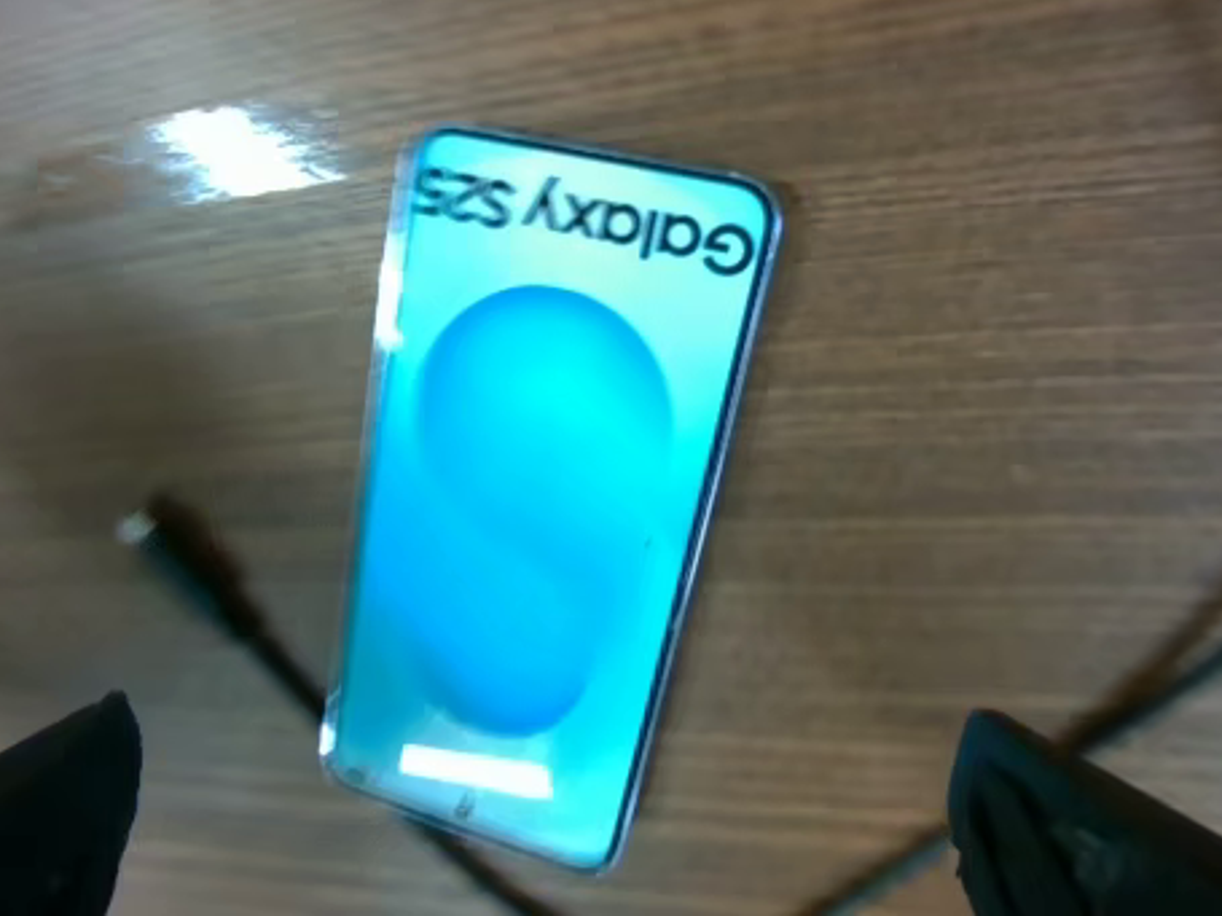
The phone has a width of 6.9 cm.
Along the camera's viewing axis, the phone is 15.5 cm out.
